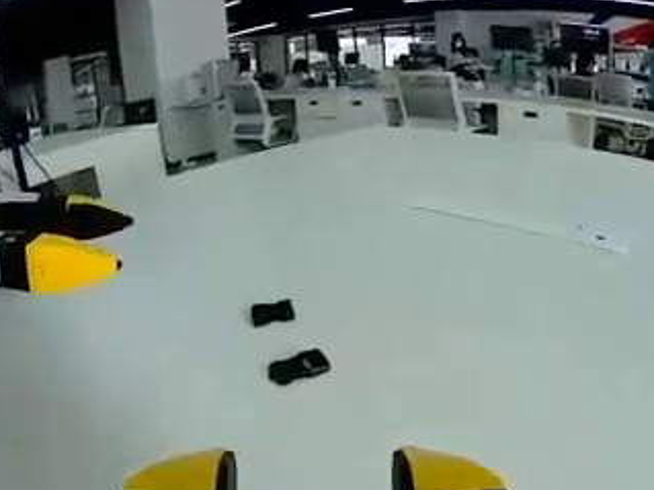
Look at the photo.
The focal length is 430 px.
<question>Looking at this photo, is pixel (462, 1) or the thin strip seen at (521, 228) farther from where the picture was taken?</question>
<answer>pixel (462, 1)</answer>
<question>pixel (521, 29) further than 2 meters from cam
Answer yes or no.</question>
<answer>yes</answer>
